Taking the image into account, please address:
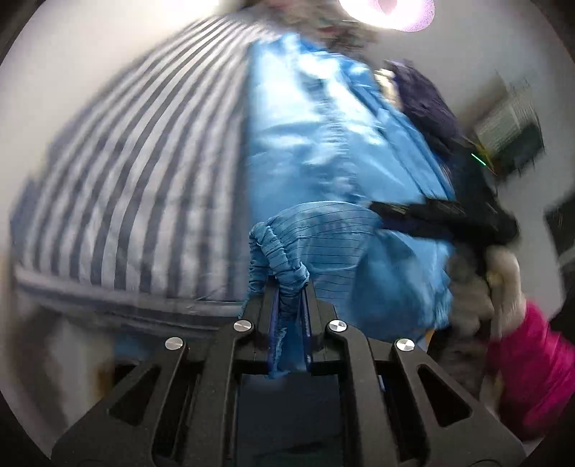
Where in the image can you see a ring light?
[395,11]

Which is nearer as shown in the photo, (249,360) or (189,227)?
(249,360)

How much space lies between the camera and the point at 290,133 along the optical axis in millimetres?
256

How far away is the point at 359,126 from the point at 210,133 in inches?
11.20

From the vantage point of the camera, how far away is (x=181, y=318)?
0.139 metres

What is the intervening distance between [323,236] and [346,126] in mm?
286

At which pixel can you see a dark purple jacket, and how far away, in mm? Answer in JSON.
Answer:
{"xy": [427, 104], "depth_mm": 420}

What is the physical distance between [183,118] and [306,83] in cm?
25.2

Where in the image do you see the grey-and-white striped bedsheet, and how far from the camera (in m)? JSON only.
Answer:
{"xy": [143, 172], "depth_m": 0.161}

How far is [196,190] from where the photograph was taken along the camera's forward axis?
7.11 inches

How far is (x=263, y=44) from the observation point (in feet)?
1.225

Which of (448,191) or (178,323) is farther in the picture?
(448,191)

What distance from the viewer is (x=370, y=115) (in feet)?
1.448

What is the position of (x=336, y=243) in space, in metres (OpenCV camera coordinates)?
(0.032, 0.010, 0.141)

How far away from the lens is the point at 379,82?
21.39 inches

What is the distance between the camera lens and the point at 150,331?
0.129m

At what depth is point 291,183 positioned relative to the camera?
22.0 centimetres

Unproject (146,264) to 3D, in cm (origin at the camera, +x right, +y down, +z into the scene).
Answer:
(-10.3, 2.6, 13.6)

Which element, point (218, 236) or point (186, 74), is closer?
point (218, 236)

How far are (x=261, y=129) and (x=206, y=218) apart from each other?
0.126 meters
